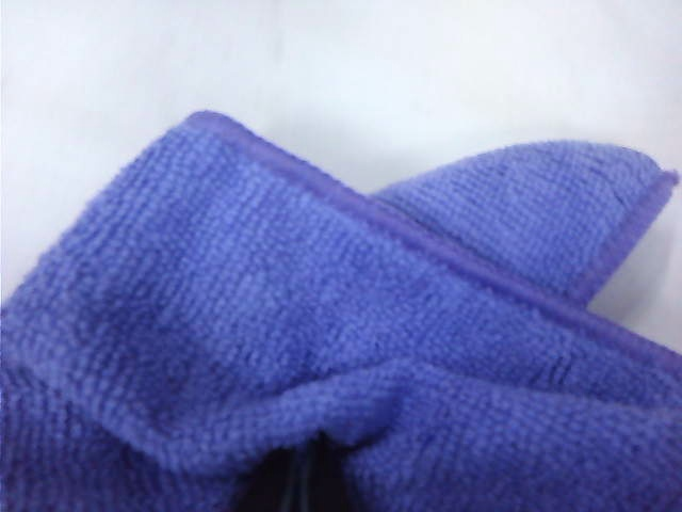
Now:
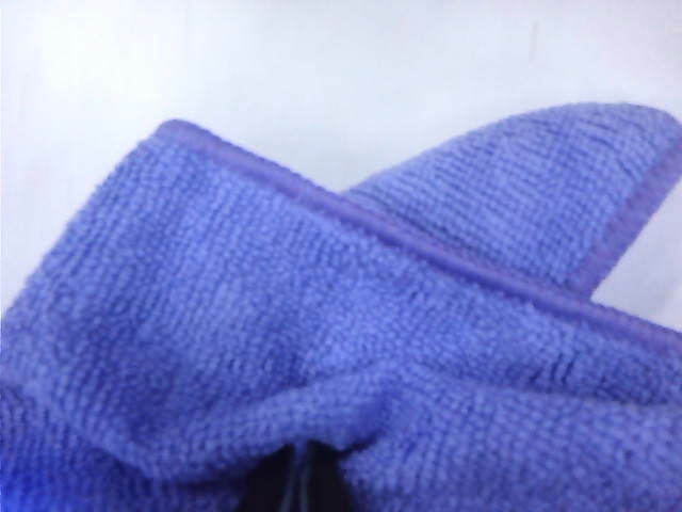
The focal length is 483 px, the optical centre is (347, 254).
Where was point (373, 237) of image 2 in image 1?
moved
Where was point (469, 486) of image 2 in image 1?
moved
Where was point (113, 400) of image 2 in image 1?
moved
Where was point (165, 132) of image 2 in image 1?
moved
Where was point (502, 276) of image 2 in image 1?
moved
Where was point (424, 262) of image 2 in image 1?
moved
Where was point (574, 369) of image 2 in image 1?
moved
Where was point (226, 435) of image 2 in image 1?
moved
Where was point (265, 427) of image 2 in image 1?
moved
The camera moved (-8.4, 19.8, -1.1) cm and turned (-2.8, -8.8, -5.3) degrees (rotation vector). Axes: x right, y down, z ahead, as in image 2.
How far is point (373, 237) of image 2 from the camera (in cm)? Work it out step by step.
In image 1: it moved, so can't triangulate
Depth by eye ≈ 10.1 cm
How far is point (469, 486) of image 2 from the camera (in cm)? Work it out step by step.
In image 1: it moved, so can't triangulate
Depth by eye ≈ 8.3 cm
